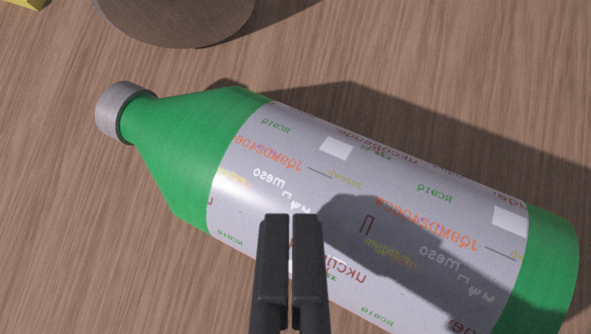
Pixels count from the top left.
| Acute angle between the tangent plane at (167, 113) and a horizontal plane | 30° |
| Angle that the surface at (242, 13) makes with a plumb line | 0° |
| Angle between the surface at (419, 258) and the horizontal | 7° |
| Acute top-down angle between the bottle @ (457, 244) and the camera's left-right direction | 27° |
